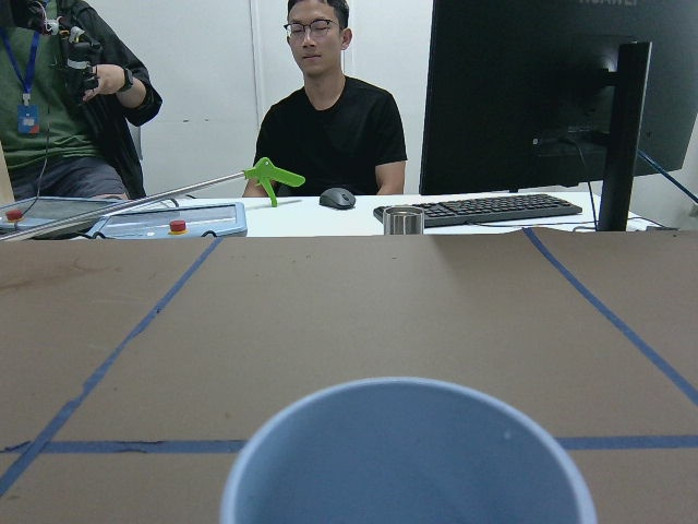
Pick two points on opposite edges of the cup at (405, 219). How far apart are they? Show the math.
Real span ≈ 5.5 cm
Opposite edges: (383, 219), (423, 219)
Span in pixels = 423 - 383 = 40 px
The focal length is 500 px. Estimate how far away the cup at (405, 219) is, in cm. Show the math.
Depth = focal length × real span / span in pixels = 500 × 5.5 / 40 = 68.8 cm
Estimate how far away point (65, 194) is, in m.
1.50
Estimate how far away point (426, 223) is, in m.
1.05
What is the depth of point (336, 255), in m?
0.59
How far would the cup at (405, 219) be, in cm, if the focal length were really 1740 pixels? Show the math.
Depth = focal length × real span / span in pixels = 1740 × 5.5 / 40 = 239.2 cm
